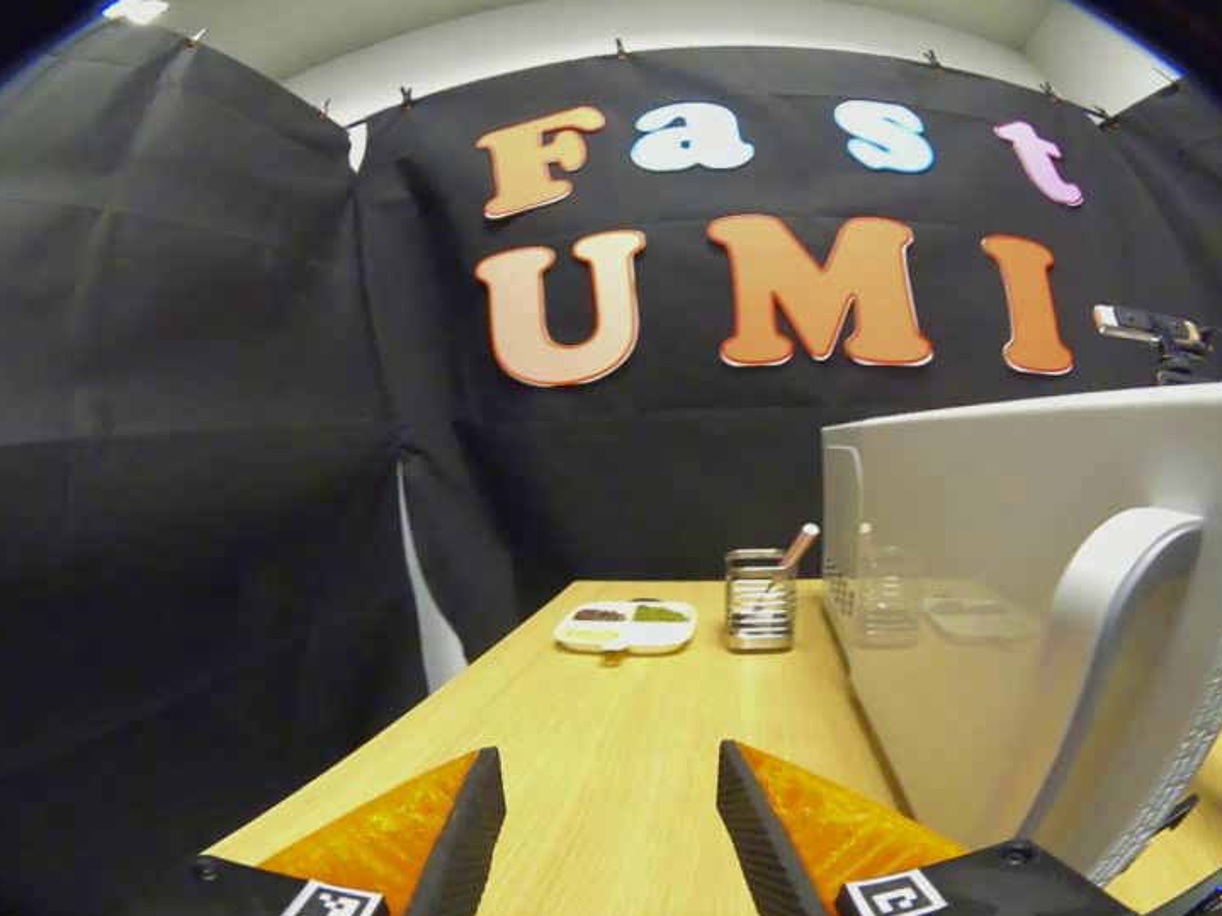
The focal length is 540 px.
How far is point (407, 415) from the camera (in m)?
1.004
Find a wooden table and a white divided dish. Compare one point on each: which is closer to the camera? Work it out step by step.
Wooden table: pixel (626, 755), depth ≈ 36.0 cm
White divided dish: pixel (626, 626), depth ≈ 64.3 cm
Depths: 36.0 < 64.3
Answer: wooden table
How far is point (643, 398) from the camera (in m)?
0.912
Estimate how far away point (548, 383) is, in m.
0.948
